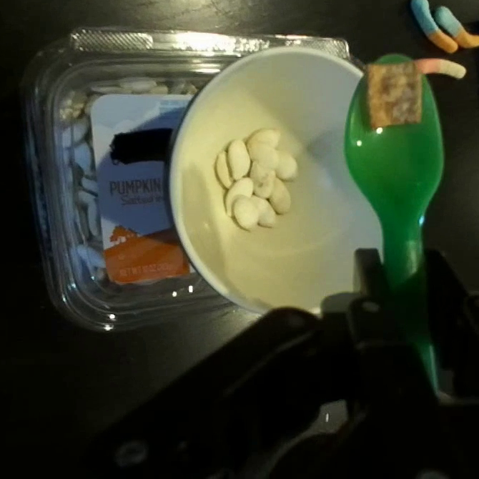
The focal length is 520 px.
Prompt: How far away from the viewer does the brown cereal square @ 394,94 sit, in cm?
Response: about 16.1 cm

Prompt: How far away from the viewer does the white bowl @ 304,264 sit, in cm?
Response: about 26.8 cm

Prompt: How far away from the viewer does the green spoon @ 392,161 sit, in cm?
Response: about 16.0 cm

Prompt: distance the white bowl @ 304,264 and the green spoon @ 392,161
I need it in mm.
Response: about 118 mm

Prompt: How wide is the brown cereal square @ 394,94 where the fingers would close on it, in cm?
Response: about 1.7 cm

